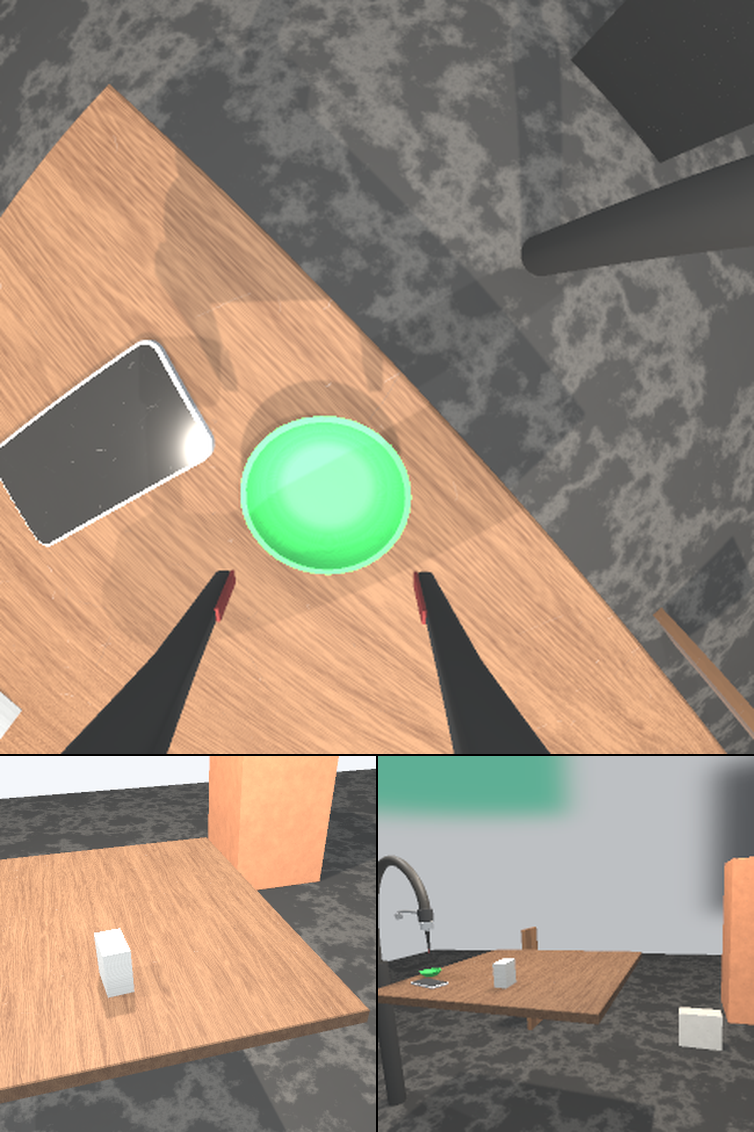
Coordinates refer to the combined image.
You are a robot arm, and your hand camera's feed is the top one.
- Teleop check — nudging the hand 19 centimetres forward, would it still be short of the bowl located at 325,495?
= no
